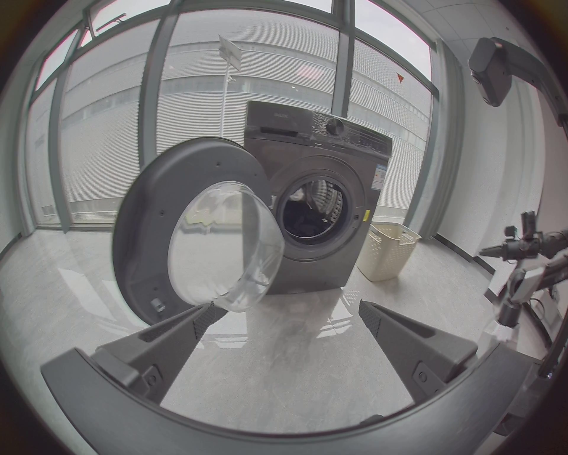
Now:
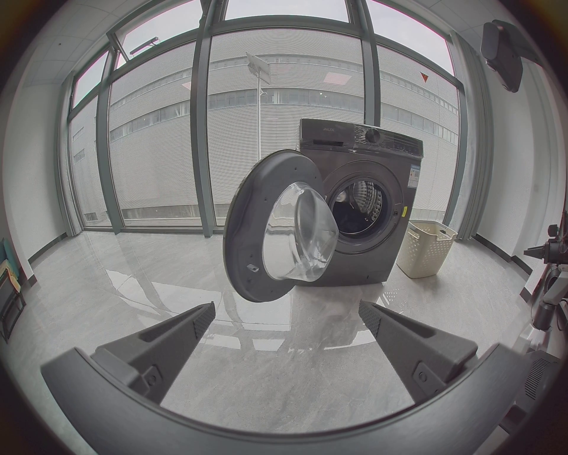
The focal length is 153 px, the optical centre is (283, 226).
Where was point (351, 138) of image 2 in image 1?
[308, 128]
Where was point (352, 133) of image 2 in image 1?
[310, 122]
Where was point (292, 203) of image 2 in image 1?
[213, 212]
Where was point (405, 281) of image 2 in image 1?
[365, 285]
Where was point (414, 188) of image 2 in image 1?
[378, 190]
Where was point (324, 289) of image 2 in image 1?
[278, 297]
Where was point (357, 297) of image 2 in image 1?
[314, 305]
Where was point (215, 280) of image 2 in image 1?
hidden
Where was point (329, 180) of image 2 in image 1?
[279, 177]
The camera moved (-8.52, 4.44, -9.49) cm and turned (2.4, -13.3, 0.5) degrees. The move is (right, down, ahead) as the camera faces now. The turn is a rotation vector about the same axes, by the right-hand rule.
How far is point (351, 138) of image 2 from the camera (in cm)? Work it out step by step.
Match in image 1: (308, 128)
Lens distortion: too large to triangulate
Estimated depth ≈ 51.6 cm
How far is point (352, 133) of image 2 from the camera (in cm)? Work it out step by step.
Match in image 1: (310, 122)
Lens distortion: too large to triangulate
Estimated depth ≈ 51.0 cm
